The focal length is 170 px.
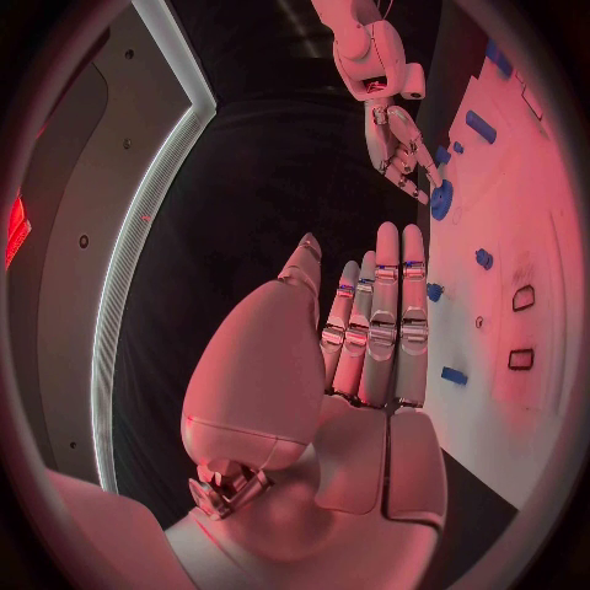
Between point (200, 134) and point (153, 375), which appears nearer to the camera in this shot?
point (153, 375)

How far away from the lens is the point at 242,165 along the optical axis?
807mm

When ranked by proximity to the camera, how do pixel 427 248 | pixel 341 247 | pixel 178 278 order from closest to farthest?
pixel 427 248
pixel 341 247
pixel 178 278

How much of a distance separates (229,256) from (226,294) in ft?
0.47

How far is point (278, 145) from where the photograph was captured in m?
0.78

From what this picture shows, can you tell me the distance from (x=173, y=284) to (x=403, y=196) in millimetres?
1206

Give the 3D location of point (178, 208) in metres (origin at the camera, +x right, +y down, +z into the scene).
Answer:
(-0.783, -0.462, 0.879)

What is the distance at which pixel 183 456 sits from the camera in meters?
0.62

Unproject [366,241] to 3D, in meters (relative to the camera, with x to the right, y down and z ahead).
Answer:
(0.265, -0.170, 0.606)

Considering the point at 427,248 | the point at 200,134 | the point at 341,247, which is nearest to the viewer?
the point at 427,248

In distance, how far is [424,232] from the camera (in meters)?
0.26

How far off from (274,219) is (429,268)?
0.62m

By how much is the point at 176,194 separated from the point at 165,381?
980mm

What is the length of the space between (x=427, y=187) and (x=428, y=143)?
12.7cm

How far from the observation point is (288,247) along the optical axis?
671 mm

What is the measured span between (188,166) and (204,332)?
1.01 m

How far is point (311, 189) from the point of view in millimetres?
689

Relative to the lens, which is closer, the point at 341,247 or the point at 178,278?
the point at 341,247

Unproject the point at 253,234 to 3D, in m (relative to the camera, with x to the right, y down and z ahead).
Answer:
(-0.198, -0.222, 0.716)

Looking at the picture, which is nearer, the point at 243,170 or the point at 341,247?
the point at 341,247

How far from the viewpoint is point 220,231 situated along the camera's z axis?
76.1 cm

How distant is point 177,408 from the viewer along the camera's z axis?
67.0 cm

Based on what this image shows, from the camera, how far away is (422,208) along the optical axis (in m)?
0.29
